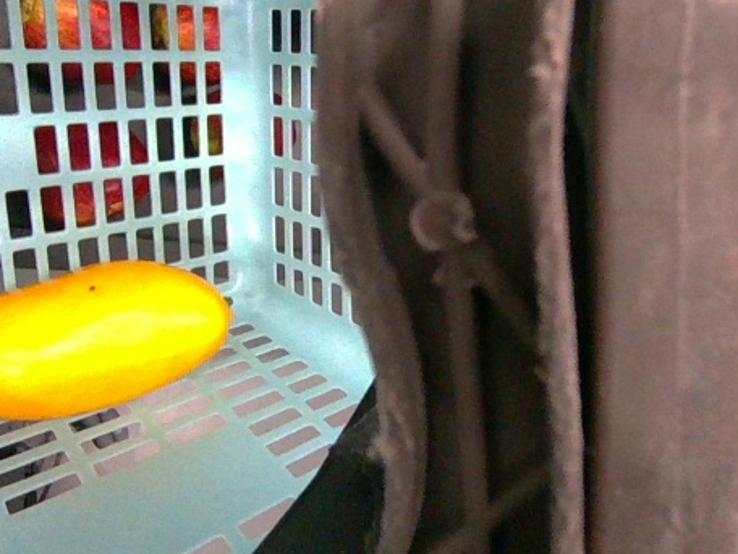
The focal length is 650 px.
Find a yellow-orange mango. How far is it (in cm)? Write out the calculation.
Position in the image: (73, 340)
Endpoints: (57, 277), (98, 410)
Size in the image = sqrt((98 - 57)^2 + (410 - 277)^2) = 139 px
True size ≈ 5.7 cm
Distance from the camera = focal length * true size / size in the image = 650 * 5.7 / 139 = 26.7 cm
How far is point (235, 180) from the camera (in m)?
0.338
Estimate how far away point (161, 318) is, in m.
0.271
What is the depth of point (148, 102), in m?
0.303
